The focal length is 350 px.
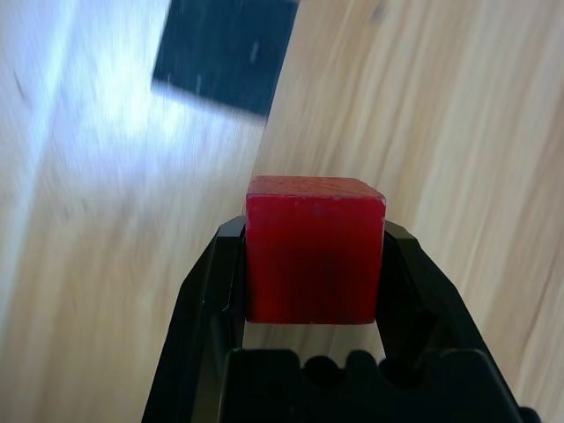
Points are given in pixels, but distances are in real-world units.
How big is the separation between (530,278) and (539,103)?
9.2 cm

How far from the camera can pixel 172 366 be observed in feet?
0.224

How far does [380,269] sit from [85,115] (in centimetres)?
12.6

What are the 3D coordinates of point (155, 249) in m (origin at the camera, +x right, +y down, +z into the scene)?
(-0.052, 0.016, 0.147)

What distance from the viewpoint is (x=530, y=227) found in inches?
7.13

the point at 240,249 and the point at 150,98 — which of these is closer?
the point at 240,249

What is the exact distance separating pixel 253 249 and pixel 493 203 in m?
0.138

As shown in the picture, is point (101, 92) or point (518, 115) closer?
point (101, 92)

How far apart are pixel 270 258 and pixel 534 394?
0.188m

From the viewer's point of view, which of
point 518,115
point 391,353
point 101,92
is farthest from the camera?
point 518,115

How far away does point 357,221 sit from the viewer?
103 mm

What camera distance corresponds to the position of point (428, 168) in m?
0.167

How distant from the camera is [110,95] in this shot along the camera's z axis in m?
0.139

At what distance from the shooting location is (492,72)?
169 millimetres

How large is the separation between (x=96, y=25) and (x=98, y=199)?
0.069 m

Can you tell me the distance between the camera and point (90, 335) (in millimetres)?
144

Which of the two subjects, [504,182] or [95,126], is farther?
[504,182]

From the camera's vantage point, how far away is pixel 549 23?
0.173 m

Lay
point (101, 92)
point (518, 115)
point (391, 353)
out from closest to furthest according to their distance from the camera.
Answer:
1. point (391, 353)
2. point (101, 92)
3. point (518, 115)

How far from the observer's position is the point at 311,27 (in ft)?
0.496

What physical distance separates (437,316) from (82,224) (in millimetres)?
133

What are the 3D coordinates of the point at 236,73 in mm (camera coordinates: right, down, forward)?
(-17, -59, 147)

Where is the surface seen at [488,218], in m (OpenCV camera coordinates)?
(0.108, 0.003, 0.176)
